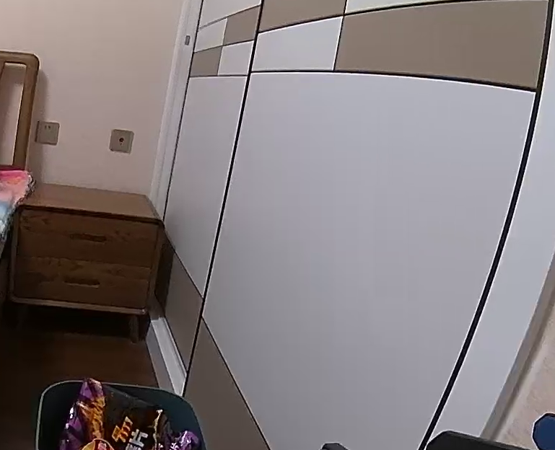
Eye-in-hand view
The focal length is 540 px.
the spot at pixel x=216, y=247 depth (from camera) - 49.8 inches
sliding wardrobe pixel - x=341, y=200
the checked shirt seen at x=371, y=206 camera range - No checked shirt visible
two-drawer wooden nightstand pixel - x=86, y=258
